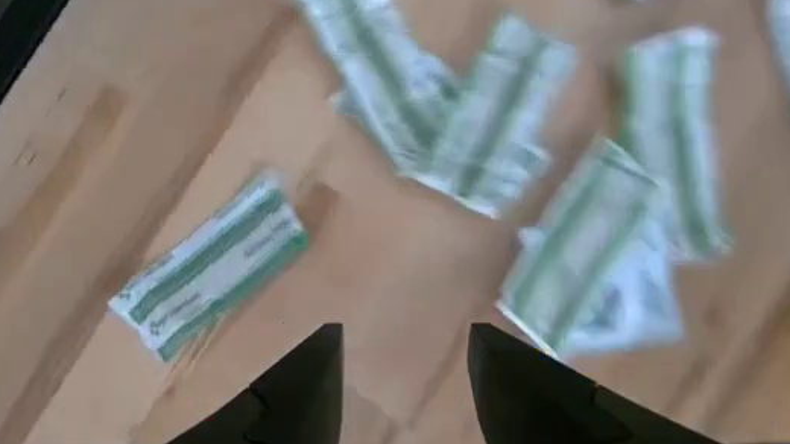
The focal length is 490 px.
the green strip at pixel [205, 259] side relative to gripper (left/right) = Left
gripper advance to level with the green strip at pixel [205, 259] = 0.095 metres
